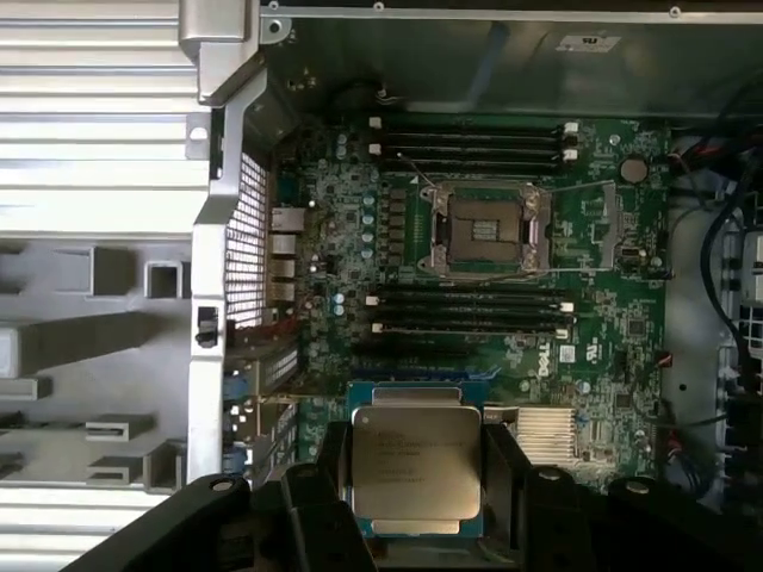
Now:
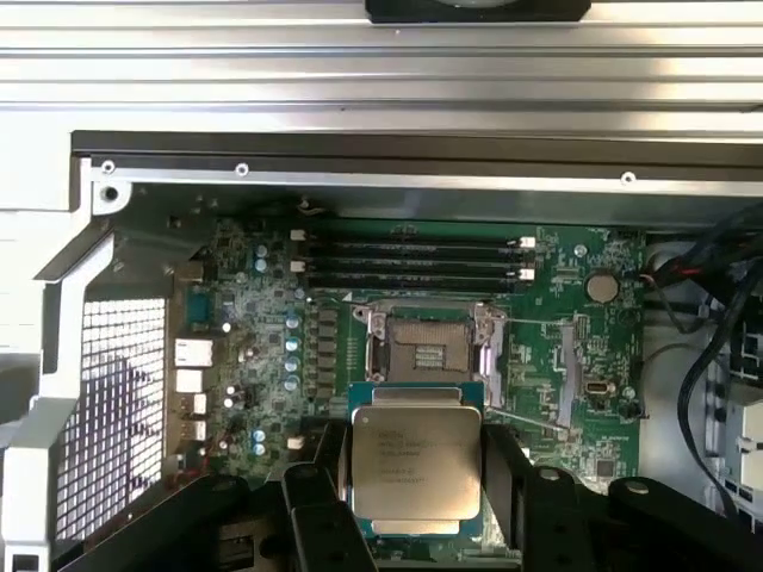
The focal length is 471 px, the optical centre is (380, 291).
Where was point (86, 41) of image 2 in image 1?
out of view
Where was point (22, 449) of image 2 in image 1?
[205, 225]
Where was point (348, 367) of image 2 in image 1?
[415, 240]
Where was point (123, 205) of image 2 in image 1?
[284, 36]
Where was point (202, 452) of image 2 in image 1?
[290, 311]
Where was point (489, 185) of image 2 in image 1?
[568, 18]
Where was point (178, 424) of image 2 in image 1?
[270, 285]
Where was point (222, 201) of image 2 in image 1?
[318, 82]
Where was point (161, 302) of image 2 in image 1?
[263, 172]
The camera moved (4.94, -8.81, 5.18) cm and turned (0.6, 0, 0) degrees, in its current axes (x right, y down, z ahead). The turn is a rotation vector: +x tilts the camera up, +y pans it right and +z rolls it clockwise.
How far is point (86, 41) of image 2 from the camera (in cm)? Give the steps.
Match in image 1: out of view, so can't triangulate
Depth ≈ 35.2 cm
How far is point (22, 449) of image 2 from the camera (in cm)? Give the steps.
Match in image 1: (205, 225)
Lens distortion: small
With the camera's turn undone = (205, 225) rotated by (-0.6, 0, 0) degrees = (205, 230)
Parallax in y = 230 − 449 = -219 px
Pixels from centre = 230 − 291 = -61 px
Depth = (focal length × move down − pixels from centre × move ahead) / parallax = (471 × (-8.81) − (-61) × 5.18) / (-219) = (-4149.51 − (-315.98)) / (-219) = -3833.53 / (-219) = 17.5 cm
